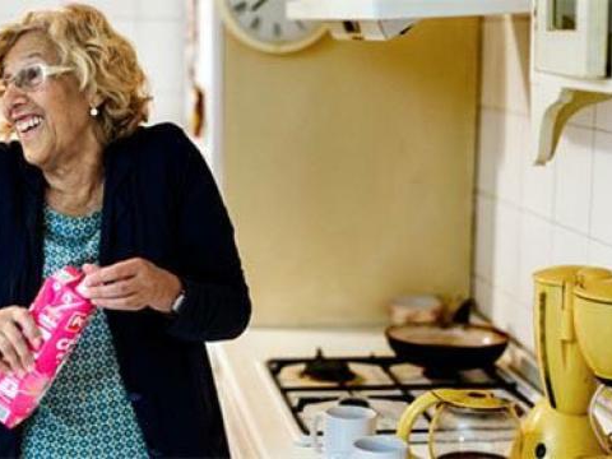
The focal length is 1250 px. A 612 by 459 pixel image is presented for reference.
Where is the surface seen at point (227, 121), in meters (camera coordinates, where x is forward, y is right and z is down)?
(2.71, -0.17, -0.23)

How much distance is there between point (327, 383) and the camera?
7.76 feet

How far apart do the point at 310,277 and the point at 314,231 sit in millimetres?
104

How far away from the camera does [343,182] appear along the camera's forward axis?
276 centimetres

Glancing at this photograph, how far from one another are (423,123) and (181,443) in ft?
3.71

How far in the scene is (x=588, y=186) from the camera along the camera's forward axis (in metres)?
2.15

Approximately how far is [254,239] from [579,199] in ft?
2.67

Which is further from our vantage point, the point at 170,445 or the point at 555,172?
the point at 555,172

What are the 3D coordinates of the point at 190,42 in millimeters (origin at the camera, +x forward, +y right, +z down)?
(4153, -383, -619)

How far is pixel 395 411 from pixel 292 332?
63cm

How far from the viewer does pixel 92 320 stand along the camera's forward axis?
1864mm

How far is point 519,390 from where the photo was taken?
2.32m

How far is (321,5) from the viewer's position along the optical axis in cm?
215

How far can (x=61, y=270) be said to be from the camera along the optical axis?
167 centimetres

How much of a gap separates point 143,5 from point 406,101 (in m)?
0.68

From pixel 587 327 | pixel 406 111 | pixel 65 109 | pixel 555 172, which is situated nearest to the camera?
pixel 587 327

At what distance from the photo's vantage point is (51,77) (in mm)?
1852

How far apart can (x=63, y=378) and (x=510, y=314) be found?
1.08 m

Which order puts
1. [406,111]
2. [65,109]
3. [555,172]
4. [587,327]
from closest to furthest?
[587,327]
[65,109]
[555,172]
[406,111]

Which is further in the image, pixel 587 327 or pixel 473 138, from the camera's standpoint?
pixel 473 138

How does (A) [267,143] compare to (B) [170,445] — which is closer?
(B) [170,445]

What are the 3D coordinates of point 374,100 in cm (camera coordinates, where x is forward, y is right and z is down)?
(274, 15, -28)

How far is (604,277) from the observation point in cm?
165
